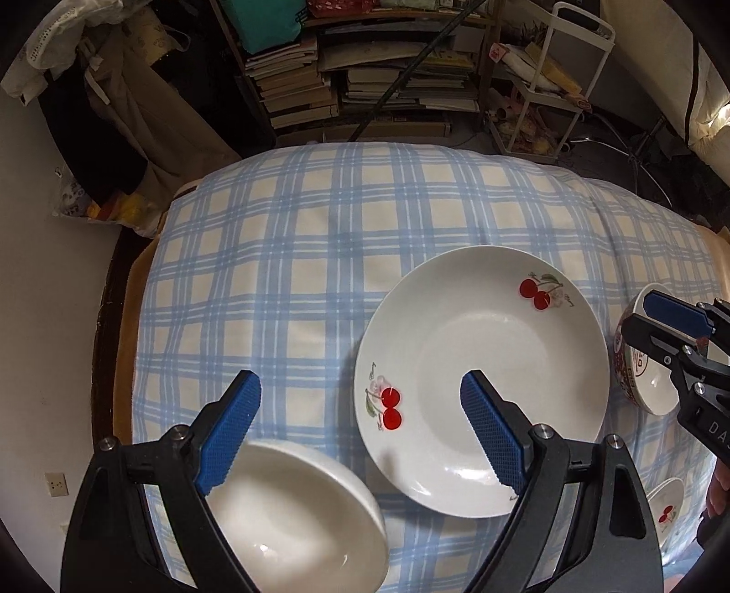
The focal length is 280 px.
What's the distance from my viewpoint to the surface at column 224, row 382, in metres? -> 0.199 m
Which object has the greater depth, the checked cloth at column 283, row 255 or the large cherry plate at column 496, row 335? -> The checked cloth
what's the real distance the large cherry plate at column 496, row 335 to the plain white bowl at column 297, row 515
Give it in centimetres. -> 20.3 cm
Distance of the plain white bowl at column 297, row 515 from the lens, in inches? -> 6.3 in
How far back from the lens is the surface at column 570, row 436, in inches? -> 5.8 in
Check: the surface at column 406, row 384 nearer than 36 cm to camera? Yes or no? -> Yes
